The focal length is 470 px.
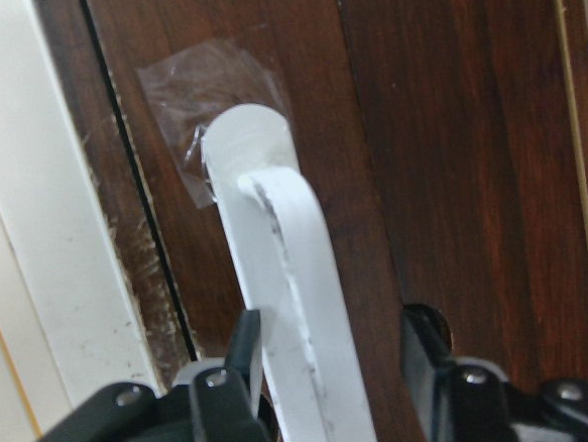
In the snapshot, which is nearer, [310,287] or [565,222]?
[310,287]

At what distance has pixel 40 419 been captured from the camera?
15.2cm

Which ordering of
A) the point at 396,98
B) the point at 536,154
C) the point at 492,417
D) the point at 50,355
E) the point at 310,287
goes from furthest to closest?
the point at 536,154
the point at 396,98
the point at 50,355
the point at 310,287
the point at 492,417

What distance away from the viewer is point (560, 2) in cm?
19.0

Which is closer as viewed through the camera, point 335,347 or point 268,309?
point 335,347

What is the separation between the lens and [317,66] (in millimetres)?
160

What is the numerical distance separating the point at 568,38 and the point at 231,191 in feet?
0.508

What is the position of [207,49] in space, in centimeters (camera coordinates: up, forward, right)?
(5.3, 14.6, -2.7)

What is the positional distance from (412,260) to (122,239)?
0.106m

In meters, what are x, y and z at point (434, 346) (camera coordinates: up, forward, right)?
(-0.033, 0.123, 0.036)

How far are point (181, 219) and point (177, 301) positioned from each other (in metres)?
0.027

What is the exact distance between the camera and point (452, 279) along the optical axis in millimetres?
190

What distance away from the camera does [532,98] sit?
0.192 metres

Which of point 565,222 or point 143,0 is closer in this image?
point 143,0

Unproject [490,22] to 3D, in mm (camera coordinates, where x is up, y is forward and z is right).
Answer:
(77, 181, 76)

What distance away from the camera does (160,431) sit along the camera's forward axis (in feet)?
0.331

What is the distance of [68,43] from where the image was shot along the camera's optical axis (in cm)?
13.6

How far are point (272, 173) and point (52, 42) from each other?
0.242 ft

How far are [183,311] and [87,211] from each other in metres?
0.044

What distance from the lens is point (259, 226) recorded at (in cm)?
15.0

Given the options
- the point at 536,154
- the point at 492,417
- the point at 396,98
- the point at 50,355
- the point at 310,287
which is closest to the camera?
the point at 492,417

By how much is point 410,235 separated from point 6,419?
5.91 inches

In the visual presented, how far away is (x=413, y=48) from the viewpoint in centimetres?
17.2
